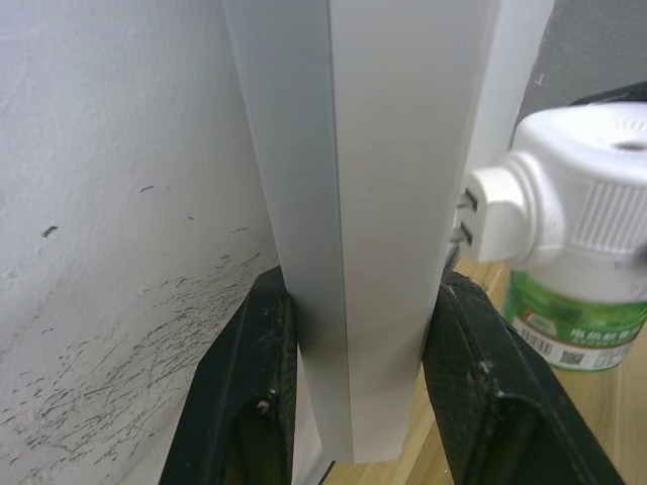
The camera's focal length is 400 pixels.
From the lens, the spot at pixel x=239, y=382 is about 2.4 inches away.
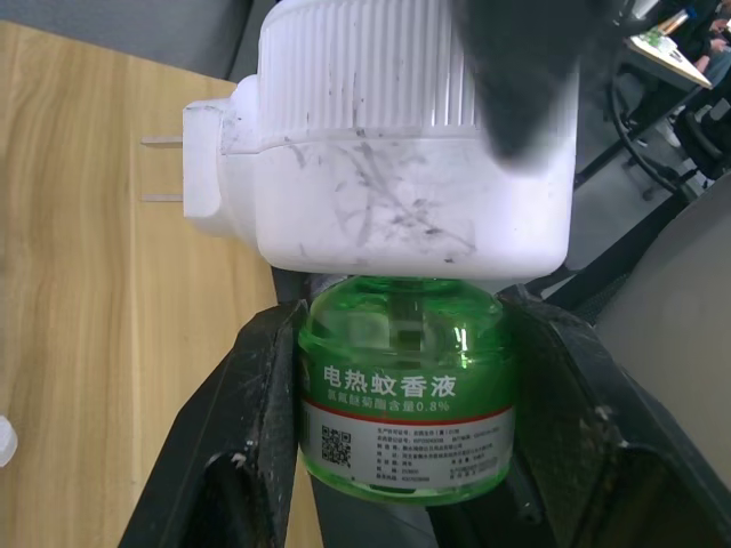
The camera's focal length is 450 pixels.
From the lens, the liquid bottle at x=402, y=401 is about 2.7 inches away.
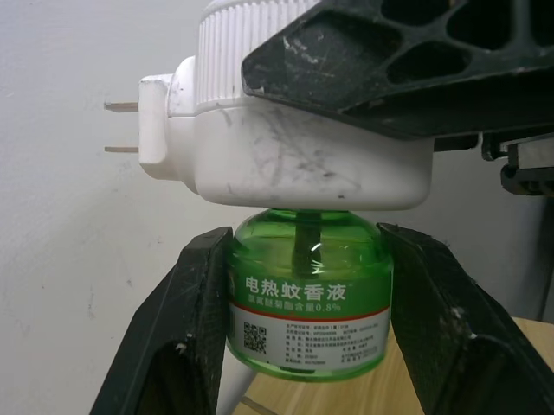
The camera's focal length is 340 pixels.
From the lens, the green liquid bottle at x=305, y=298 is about 2.7 inches away.
